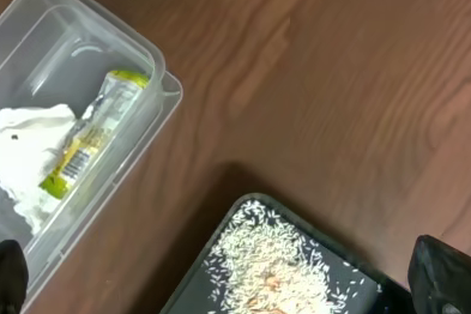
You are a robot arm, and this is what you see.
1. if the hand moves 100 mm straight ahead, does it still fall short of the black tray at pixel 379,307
yes
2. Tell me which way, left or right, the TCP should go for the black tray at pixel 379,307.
right
